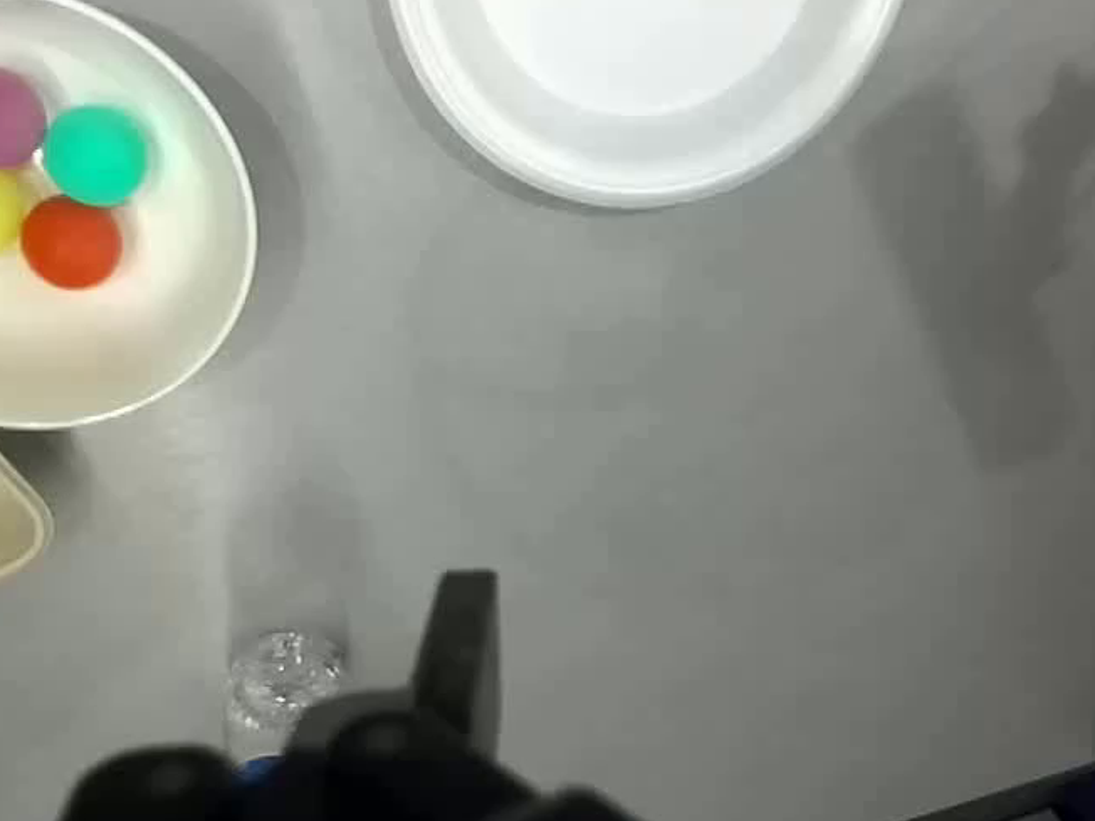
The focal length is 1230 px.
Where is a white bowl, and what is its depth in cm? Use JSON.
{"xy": [17, 353], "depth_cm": 52.5}
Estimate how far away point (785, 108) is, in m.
0.555
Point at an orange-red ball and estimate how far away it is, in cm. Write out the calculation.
Pixel: (69, 230)
Edge pixels: (23, 229), (117, 258)
Span in pixels = √((117 − 23)² + (258 − 229)²) = 98 px
Actual span ≈ 3.8 cm
Depth = focal length × actual span ÷ span in pixels = 1230 × 3.8 ÷ 98 = 47.7 cm
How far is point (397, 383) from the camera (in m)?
0.603
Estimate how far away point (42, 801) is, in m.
0.692
